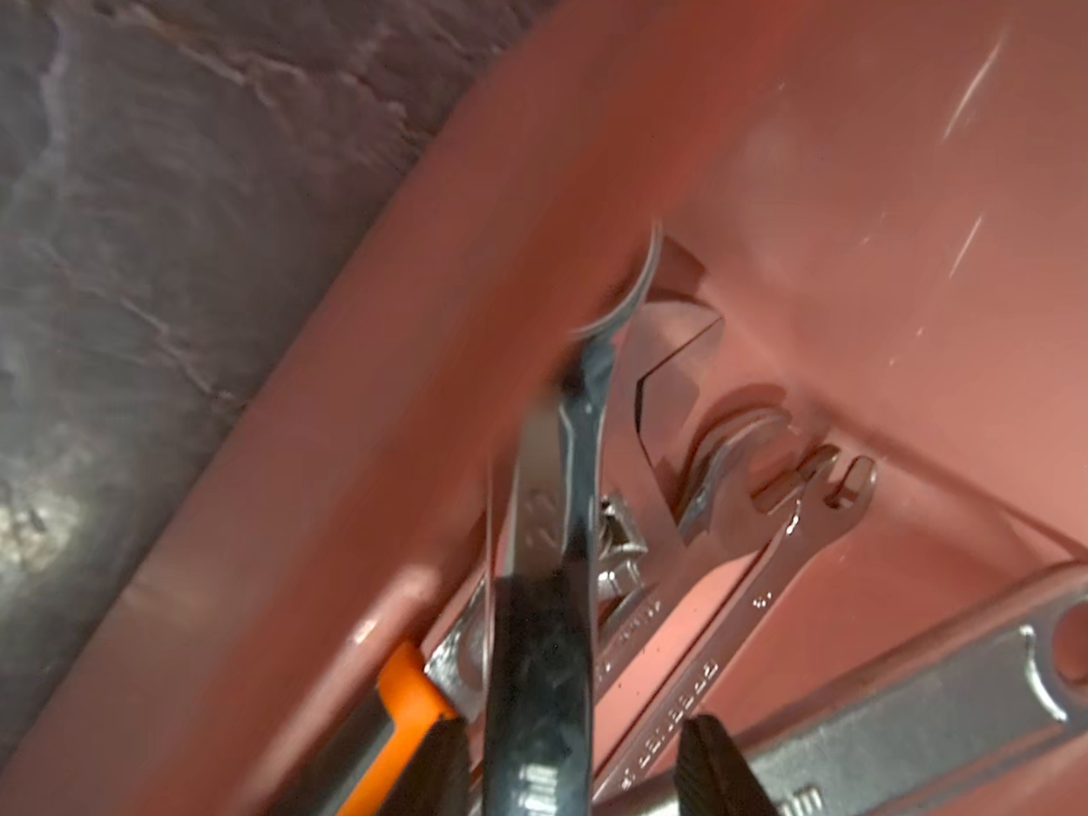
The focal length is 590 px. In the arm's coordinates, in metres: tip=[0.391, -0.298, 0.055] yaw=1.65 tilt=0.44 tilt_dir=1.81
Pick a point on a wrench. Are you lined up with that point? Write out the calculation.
Wrench: at (833, 506)
Spot straight below the gripper: (573, 743)
Gap right in the image ≈ 0.084 m
Gap up in the image ≈ 0.005 m
Image right, in the arm's axes = (cos(yaw), sin(yaw)) = (cos(1.65), sin(1.65)) = (-0.079, 0.997)
Image up, in the arm's axes = (-sin(yaw), cos(yaw)) = (-0.997, -0.079)
Move = gap right × image right + gap up × image up = 0.084 × (-0.079, 0.997) + 0.005 × (-0.997, -0.079) = (-0.012, 0.083) m
New position = tip + move = (0.391, -0.298) + (-0.012, 0.083) = (0.379, -0.215) m
Distance to move = √((-0.012)² + 0.083²) = 0.084 m
Lined up (within 0.02 m)? 0.084 ≥ 0.02, so no
